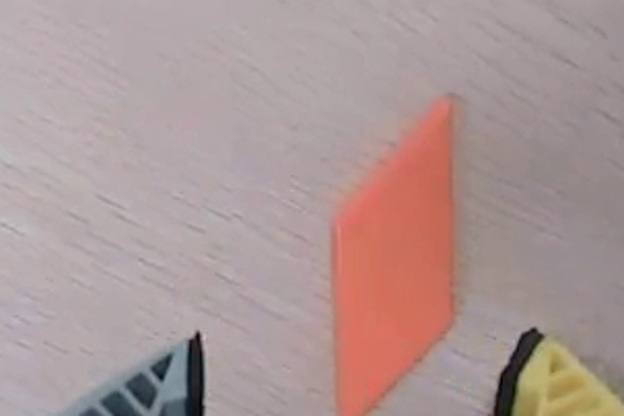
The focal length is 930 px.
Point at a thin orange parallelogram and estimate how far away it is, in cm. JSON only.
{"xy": [394, 264], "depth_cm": 19.4}
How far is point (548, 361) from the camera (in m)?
0.123
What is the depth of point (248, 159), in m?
0.194
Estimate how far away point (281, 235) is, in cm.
19.8
